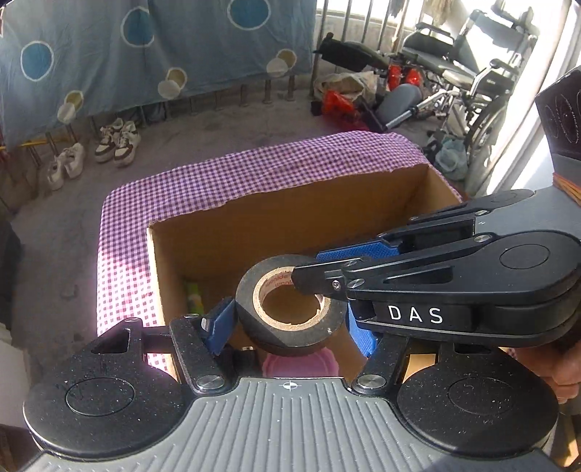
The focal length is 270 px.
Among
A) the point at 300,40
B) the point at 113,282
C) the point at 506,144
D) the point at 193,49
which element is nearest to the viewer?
the point at 113,282

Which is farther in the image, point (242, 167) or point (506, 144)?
point (506, 144)

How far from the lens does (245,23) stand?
0.946m

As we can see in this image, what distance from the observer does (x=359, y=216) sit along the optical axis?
0.301 metres

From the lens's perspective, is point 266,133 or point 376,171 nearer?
point 376,171

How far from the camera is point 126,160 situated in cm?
100.3

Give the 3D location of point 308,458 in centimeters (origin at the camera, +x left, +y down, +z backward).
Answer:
(-0.3, 3.8, -3.6)

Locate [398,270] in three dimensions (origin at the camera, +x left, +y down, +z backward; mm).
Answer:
(-36, 11, -88)

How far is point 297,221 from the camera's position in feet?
0.876

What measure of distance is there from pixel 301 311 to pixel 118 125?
1299mm

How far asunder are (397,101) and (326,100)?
395 millimetres

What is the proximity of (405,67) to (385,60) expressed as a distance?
357mm

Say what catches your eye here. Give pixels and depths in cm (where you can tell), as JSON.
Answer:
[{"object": "wheelchair", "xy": [472, 73]}, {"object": "pink lid", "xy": [298, 363]}, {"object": "open cardboard box", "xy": [290, 225], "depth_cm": 26.9}, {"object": "purple checked tablecloth", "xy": [217, 174], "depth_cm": 38.7}]

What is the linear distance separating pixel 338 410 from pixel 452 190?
0.886 feet

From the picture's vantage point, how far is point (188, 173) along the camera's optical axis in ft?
1.255

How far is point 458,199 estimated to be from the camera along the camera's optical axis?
244mm

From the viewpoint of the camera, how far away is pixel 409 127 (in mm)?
1369

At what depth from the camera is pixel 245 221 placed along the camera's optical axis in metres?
0.239
